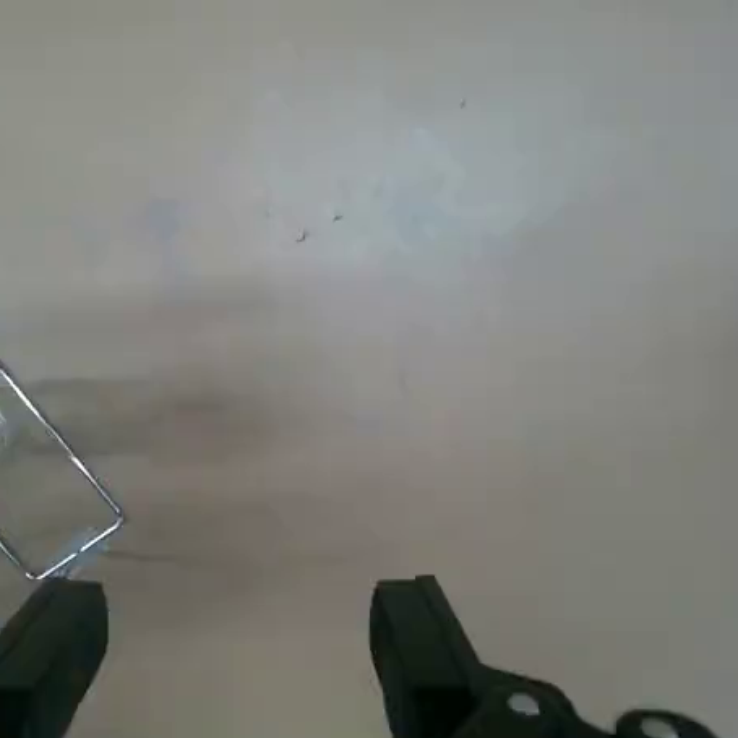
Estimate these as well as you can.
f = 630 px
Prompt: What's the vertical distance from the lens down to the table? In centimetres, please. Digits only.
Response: 56.4

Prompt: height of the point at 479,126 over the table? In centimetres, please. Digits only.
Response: 0.0

